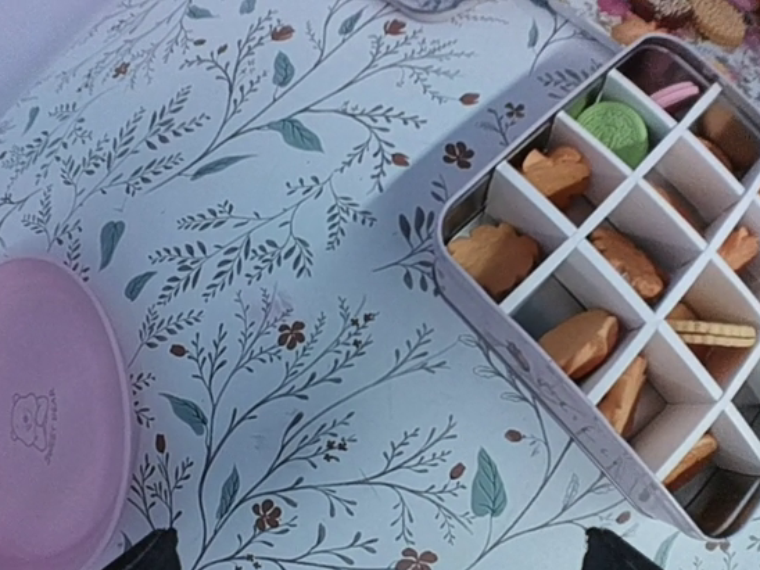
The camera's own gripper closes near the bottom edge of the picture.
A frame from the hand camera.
Is the pink plate at pixel (33, 386) inside 50 centimetres of the manipulator's finger tips?
yes
